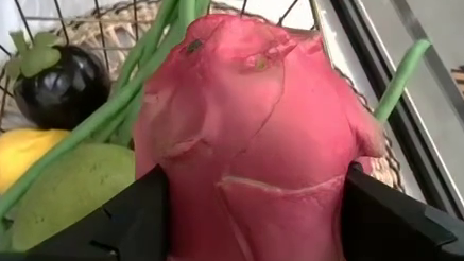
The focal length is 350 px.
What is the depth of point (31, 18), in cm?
29.8
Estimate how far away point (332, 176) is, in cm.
8.3
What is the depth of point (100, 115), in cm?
19.6
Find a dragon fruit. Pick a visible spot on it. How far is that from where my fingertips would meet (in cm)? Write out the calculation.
Where the fingertips would meet: pixel (259, 181), depth ≈ 10.9 cm
Dragon fruit: pixel (256, 126), depth ≈ 8.1 cm
Ahead = object depth - fingertip depth = 8.1 - 10.9 = -2.8 cm
Right of the fingertips ≈ -0.3 cm
Down from the fingertips ≈ -1.8 cm
Distance = sqrt(ahead^2 + right^2 + down^2) = sqrt((-2.8)^2 + (-0.3)^2 + (-1.8)^2) = 3.3 cm
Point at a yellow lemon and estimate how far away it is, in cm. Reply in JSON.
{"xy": [20, 146], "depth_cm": 19.7}
